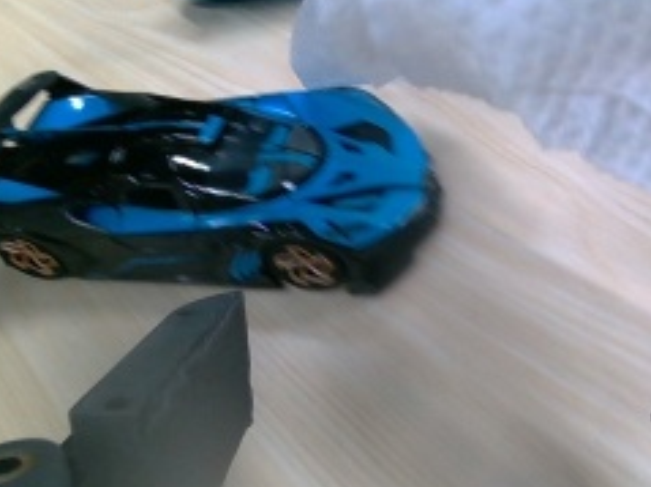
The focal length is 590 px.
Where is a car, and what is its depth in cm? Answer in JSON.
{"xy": [271, 189], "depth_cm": 16.7}
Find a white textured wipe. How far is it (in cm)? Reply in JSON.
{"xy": [567, 25], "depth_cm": 10.7}
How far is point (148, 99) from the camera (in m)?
0.194
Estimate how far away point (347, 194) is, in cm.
16.6
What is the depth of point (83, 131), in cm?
17.9
